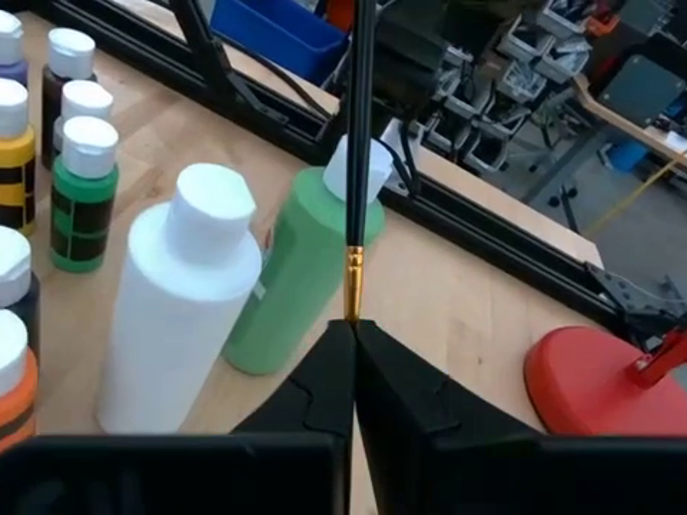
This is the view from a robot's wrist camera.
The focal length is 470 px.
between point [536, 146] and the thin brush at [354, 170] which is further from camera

Point [536, 146].

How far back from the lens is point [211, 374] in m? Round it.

0.28 m.

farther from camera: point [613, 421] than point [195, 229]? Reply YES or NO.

YES.

